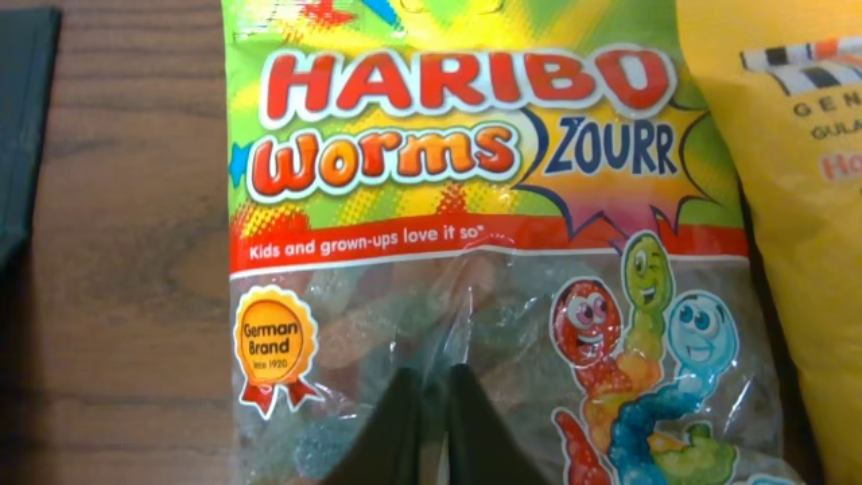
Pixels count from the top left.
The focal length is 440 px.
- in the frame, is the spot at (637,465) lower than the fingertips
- Yes.
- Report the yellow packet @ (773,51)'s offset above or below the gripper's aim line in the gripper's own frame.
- Up 69 millimeters.
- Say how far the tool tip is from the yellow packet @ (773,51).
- 115 millimeters.
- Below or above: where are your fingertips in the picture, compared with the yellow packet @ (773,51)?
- Below.
